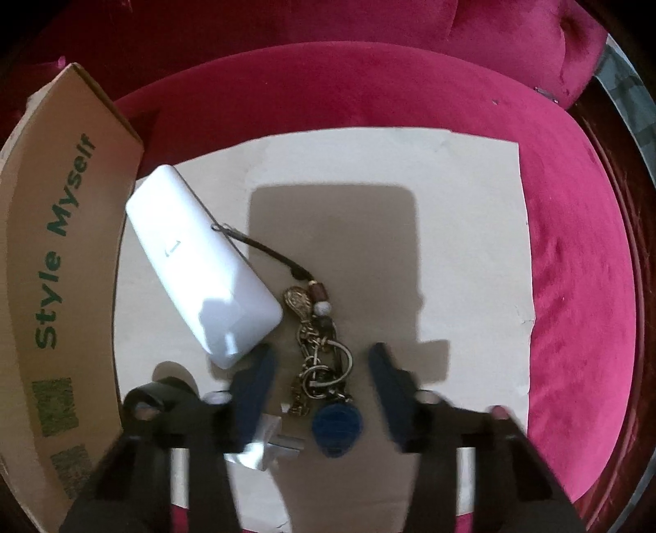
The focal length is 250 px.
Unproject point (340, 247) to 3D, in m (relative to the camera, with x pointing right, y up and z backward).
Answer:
(0.009, 0.018, -0.129)

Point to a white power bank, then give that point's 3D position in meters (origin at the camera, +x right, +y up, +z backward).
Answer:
(201,263), at (-0.061, 0.010, -0.114)

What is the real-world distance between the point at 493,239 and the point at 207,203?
0.174m

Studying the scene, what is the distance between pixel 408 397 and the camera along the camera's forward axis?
0.249 feet

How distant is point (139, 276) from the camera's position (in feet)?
0.442

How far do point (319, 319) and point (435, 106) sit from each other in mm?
182

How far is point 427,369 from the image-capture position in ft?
0.396

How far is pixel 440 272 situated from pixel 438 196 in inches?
1.75

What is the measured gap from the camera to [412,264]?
0.127 metres

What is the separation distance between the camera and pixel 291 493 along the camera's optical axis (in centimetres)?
11.2

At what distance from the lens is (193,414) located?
0.066 m

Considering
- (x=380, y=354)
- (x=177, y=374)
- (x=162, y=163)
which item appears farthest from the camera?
(x=162, y=163)

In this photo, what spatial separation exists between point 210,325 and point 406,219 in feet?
0.375

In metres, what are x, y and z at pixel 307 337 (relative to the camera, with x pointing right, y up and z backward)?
(-0.008, -0.027, -0.123)

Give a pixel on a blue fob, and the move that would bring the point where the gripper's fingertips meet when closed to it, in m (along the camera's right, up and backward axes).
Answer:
(336,427), offset (0.005, -0.038, 0.013)

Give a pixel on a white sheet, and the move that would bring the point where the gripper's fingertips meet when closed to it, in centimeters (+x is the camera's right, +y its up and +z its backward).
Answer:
[451, 246], offset (7.0, 5.7, 0.2)

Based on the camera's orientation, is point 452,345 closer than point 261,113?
Yes

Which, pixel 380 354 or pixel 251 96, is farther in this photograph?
pixel 251 96

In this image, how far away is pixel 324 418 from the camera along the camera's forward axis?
117 millimetres

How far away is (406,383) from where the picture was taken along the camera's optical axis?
0.083 m
